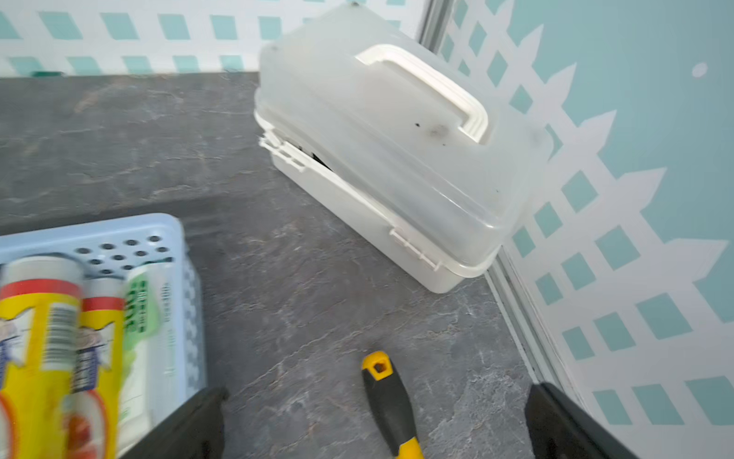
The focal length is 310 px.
Measured in 3D, the distance from the yellow-and-black screwdriver at pixel (392, 402) to the white lidded box at pixel (392, 147) is nineteen centimetres.
The basket at pixel (79, 233) sits twenty-two centimetres from the camera.
The estimated depth of the yellow-and-black screwdriver at pixel (392, 402) from the camera is twenty-five centimetres.
The distance between the lens and point (49, 12) is thirty-seven centimetres.
The white lidded box at pixel (392, 147) lies at roughly twenty-five centimetres from the camera.
Along the camera's viewing axis, point (261, 441) is twenty-four centimetres out.
